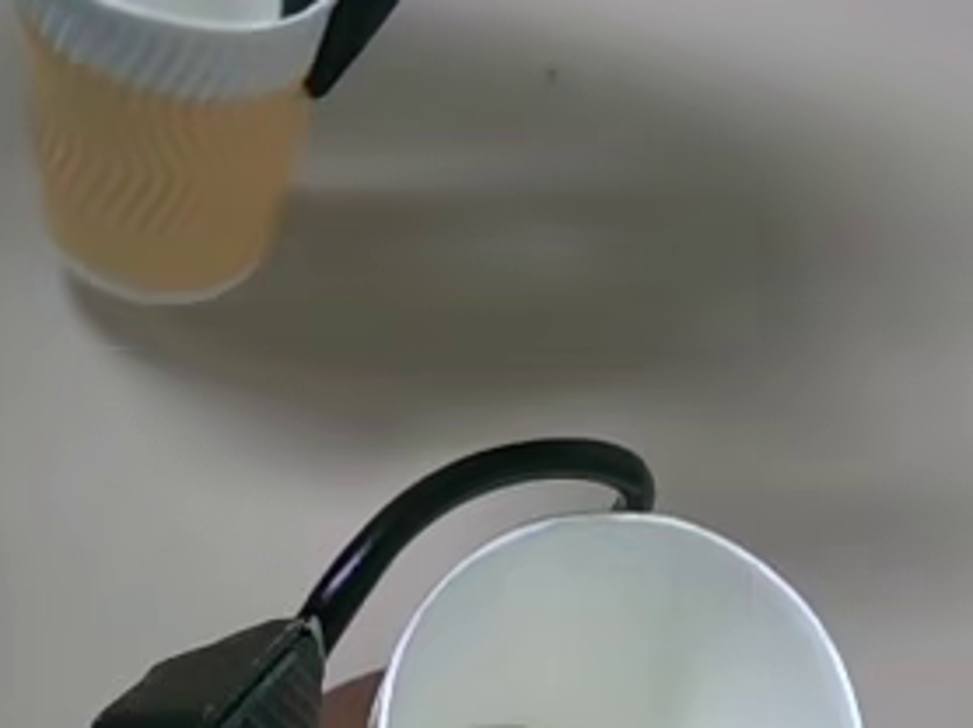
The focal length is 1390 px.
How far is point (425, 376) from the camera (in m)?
0.351
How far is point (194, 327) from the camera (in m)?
0.342
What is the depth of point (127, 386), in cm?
33.1
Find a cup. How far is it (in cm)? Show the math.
Position in the image: (169, 61)
Edges: (29, 70), (327, 23)
Size in the image = sqrt((327 - 29)^2 + (70 - 23)^2) = 302 px
Physical size: about 6.1 cm
Distance = focal length * physical size / size in the image = 1390 * 6.1 / 302 = 28.1 cm
